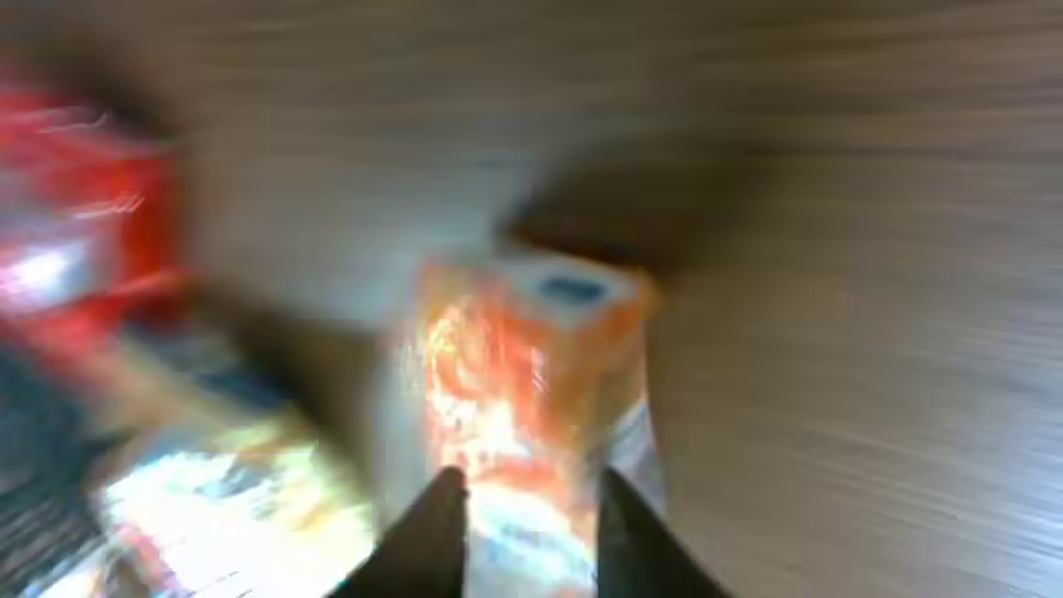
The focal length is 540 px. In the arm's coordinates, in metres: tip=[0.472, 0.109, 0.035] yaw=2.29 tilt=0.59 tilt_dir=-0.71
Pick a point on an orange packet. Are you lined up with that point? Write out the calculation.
Orange packet: at (524, 366)
Spot straight below the gripper: (543, 473)
Error right in the image ≈ -0.008 m
Error up in the image ≈ 0.019 m
Image right, in the arm's axes = (cos(yaw), sin(yaw)) = (cos(2.29), sin(2.29)) = (-0.659, 0.752)
Image up, in the arm's axes = (-sin(yaw), cos(yaw)) = (-0.752, -0.659)
Move = error right * image right + error up * image up = -0.008 * (-0.659, 0.752) + 0.019 * (-0.752, -0.659) = (-0.009, -0.019) m
Goal = tip + move = (0.472, 0.109) + (-0.009, -0.019) = (0.463, 0.090) m
Length of the move = sqrt((-0.009)^2 + (-0.019)^2) = 0.021 m
Lined up (within 0.02 m)? 0.021 >= 0.02, so no
